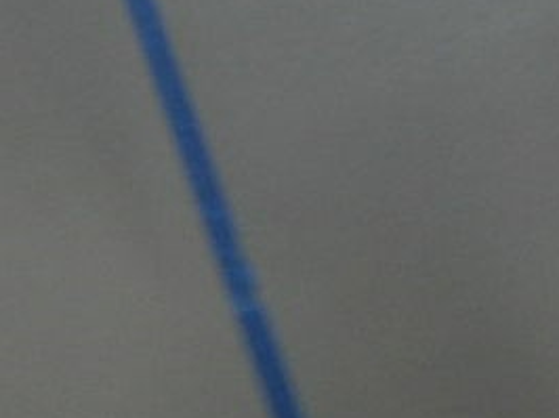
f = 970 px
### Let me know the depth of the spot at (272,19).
31.8 centimeters from the camera.

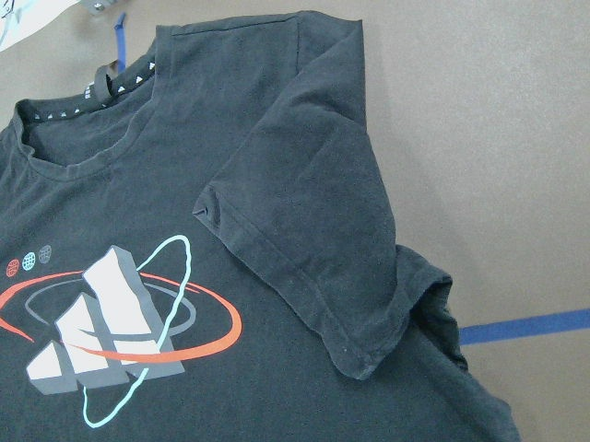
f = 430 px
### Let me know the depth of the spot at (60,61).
46.3 centimeters from the camera.

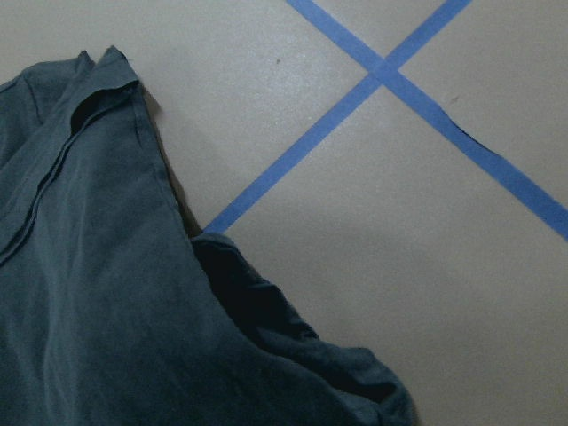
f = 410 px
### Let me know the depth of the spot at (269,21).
24.9 centimeters from the camera.

